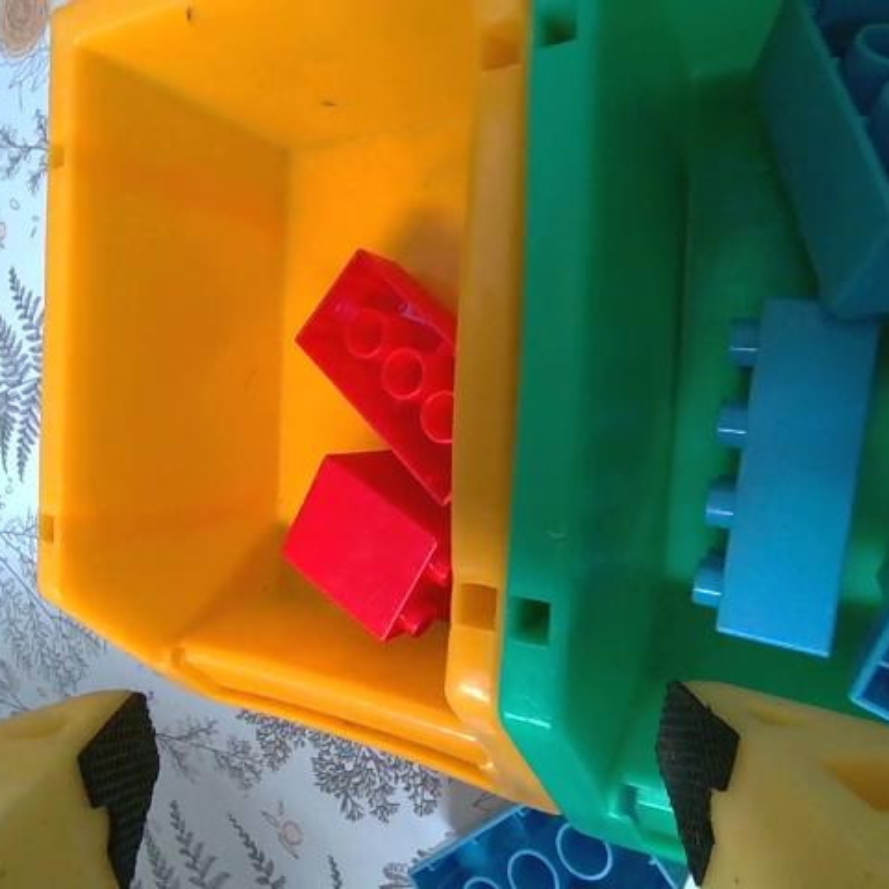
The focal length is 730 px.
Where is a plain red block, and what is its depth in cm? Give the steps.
Location: (369, 536)
Opposite edges: (332, 599), (424, 493)
Apparent size = sqrt((424 - 332)^2 + (599 - 493)^2) = 140 px
Physical size: about 3.6 cm
Distance = focal length * physical size / apparent size = 730 * 3.6 / 140 = 18.8 cm
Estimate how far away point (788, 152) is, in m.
0.137
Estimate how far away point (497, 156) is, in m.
0.113
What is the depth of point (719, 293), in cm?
16.4
